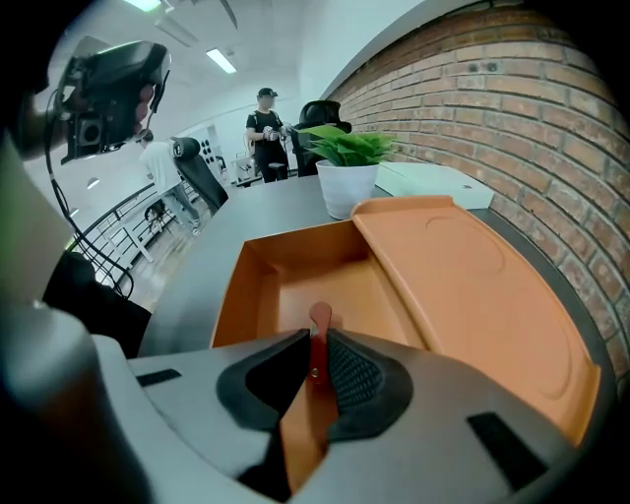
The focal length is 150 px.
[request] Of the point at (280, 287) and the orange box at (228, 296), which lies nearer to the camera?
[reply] the orange box at (228, 296)
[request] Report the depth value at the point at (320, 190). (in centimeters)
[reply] about 41.9 cm
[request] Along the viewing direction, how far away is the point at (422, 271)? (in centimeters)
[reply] about 8.7 cm
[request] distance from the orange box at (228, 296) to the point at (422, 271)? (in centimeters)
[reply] about 14.5 cm
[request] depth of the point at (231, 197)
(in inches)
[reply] about 19.5 in
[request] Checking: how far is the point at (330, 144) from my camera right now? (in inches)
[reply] about 7.6 in
